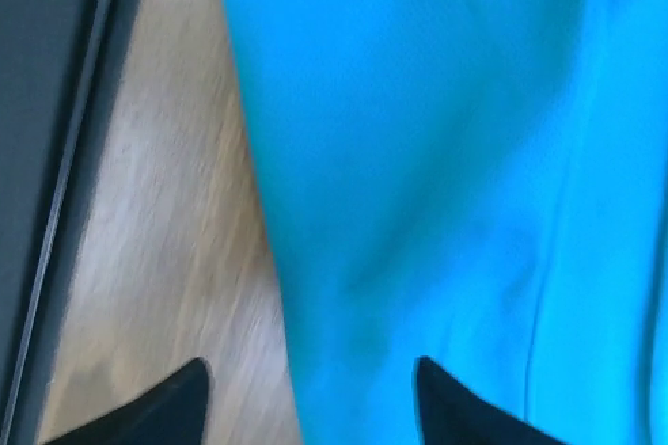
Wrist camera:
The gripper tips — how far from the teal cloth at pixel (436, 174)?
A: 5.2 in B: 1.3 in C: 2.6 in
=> C
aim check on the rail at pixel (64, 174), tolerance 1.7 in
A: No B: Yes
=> A
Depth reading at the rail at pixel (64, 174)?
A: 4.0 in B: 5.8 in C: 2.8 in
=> B
